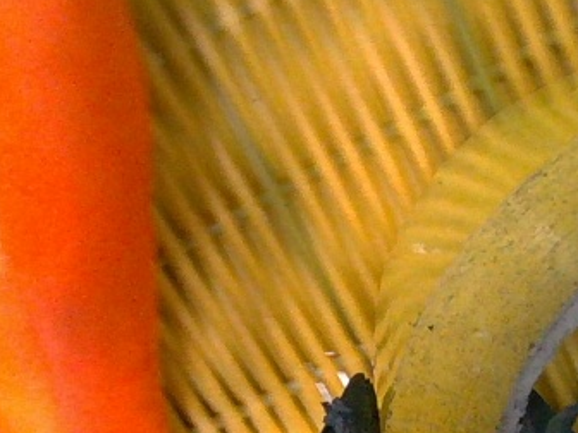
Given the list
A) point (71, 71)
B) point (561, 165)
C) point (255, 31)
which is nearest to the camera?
point (561, 165)

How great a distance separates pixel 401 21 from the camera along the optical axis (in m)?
0.124

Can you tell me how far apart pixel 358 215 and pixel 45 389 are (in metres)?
0.063

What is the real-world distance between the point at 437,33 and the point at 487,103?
1.6 centimetres

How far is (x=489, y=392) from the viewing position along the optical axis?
80 mm

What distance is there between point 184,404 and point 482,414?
0.076 meters

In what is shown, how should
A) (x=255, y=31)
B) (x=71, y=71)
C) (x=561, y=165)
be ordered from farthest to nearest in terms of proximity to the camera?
(x=255, y=31), (x=71, y=71), (x=561, y=165)

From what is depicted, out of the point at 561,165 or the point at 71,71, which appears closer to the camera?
the point at 561,165

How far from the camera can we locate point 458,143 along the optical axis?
126mm

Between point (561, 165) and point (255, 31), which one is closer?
point (561, 165)

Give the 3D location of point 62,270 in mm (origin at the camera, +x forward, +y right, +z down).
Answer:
(110, -35, 9)

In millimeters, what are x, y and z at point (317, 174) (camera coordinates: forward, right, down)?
(130, 6, -8)

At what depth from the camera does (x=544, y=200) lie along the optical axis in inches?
2.99

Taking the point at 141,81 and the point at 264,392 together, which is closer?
the point at 141,81

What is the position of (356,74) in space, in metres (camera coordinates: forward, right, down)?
(0.126, 0.013, -0.025)

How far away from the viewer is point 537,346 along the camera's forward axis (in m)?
0.079

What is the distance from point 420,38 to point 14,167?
71mm

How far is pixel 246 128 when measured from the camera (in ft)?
0.423

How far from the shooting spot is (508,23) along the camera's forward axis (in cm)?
12.3

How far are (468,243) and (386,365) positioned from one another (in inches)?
0.98

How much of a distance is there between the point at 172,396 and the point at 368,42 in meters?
0.079

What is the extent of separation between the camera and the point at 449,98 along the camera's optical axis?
0.413 feet

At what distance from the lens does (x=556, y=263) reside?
0.077m
